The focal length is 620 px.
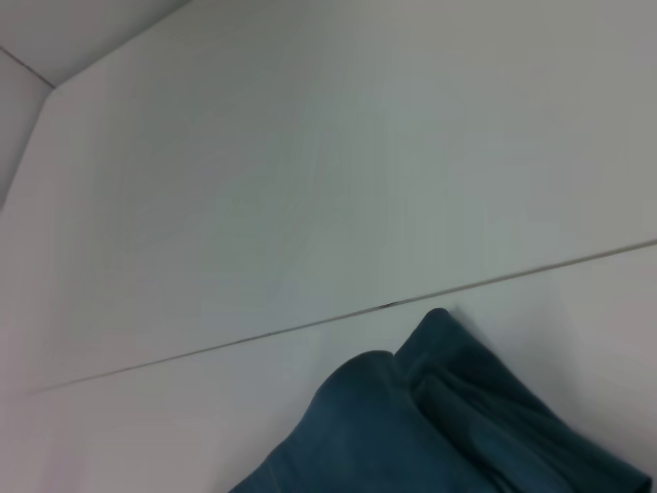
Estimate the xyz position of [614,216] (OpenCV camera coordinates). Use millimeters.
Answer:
(174, -20, 391)

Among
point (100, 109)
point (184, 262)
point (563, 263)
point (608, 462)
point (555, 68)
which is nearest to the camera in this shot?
point (608, 462)

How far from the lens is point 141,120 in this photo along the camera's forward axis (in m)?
0.848

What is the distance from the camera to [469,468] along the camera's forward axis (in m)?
0.354

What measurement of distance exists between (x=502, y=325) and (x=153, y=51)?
74.1 centimetres

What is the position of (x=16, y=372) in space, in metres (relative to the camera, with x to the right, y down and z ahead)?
(-0.364, 0.142, 0.719)

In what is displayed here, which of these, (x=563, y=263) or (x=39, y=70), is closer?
(x=563, y=263)

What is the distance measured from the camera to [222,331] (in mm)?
550

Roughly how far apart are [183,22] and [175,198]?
0.359 m

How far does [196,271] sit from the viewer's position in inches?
24.12

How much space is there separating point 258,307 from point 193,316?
0.080 meters

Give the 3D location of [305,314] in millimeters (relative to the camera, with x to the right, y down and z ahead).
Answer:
(-24, 54, 501)

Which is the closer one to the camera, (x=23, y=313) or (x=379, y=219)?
(x=379, y=219)

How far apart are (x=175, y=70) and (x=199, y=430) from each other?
21.35 inches

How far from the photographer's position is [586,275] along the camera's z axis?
382 millimetres

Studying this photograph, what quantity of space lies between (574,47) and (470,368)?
261 millimetres

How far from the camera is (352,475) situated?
1.271ft

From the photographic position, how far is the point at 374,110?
575mm

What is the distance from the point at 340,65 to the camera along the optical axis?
64.1 centimetres

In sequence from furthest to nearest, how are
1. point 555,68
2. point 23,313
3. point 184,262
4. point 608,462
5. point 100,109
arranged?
point 100,109 → point 23,313 → point 184,262 → point 555,68 → point 608,462

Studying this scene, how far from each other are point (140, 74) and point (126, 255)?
1.143 feet

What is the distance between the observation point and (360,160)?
0.552 metres

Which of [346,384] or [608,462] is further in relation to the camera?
[346,384]
